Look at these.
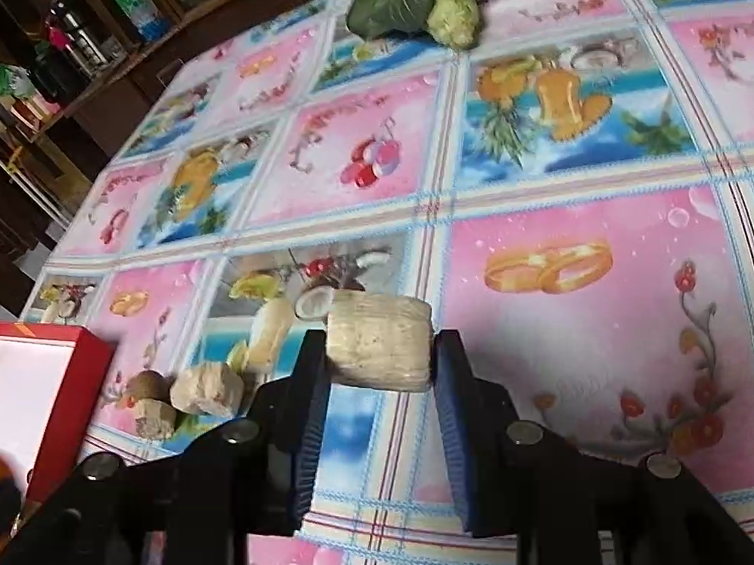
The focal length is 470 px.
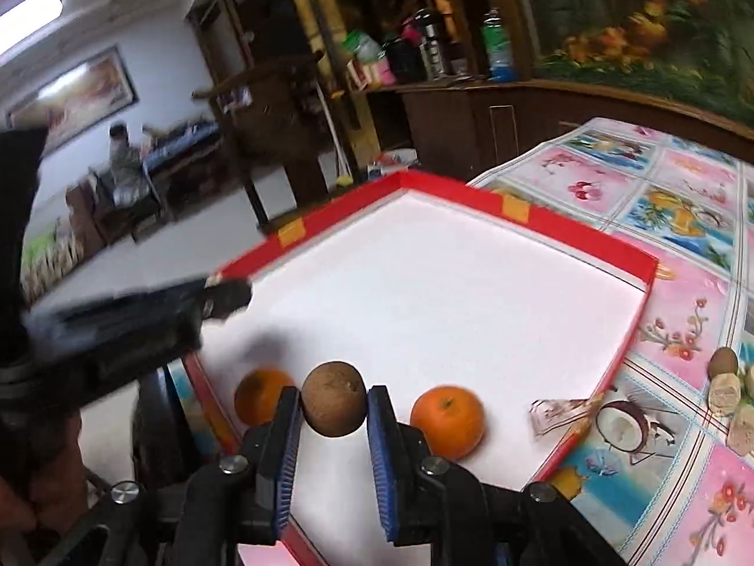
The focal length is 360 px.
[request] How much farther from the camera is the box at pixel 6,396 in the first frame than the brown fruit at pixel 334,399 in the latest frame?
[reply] 18.5cm
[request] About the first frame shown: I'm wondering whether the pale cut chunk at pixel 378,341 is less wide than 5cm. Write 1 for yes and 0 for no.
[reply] 1
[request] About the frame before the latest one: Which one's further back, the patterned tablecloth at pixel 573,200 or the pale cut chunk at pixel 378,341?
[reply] the patterned tablecloth
